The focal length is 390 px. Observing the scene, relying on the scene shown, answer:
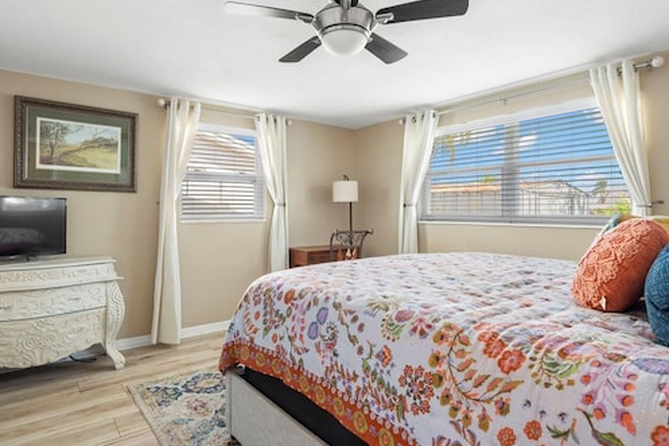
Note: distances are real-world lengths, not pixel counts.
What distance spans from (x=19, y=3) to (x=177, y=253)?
2.27 meters

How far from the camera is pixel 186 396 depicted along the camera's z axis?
264 cm

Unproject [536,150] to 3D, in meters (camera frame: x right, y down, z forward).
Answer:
(1.85, -0.67, 3.60)

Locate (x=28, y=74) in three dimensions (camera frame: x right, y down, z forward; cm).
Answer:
(-254, -123, 313)

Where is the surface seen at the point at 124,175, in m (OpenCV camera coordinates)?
(-1.97, -0.44, 3.58)

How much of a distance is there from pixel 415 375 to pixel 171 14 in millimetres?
2306

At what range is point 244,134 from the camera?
14.2 feet

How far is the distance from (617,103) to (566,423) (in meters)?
2.96

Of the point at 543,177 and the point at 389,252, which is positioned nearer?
the point at 543,177

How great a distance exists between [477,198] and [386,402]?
321cm

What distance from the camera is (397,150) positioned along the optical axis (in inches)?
187

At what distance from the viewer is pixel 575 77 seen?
127 inches

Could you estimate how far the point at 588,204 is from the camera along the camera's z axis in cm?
327

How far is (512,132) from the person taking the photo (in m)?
3.77

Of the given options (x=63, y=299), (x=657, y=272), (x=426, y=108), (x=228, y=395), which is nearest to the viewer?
(x=657, y=272)

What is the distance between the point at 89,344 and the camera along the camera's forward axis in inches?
117

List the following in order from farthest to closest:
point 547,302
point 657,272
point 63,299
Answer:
point 63,299 → point 547,302 → point 657,272

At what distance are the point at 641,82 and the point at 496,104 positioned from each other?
44.5 inches

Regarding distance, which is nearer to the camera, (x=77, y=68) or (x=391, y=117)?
(x=77, y=68)

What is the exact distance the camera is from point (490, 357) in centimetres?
103

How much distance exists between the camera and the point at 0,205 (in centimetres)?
282

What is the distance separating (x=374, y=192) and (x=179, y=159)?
2.41m
